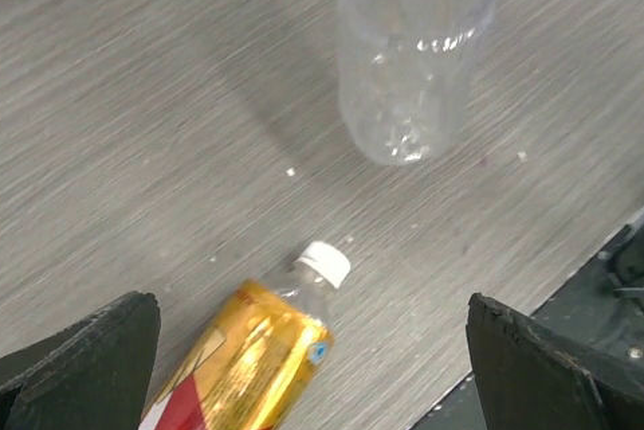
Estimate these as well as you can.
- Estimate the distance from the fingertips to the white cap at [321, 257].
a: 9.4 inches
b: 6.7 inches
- b
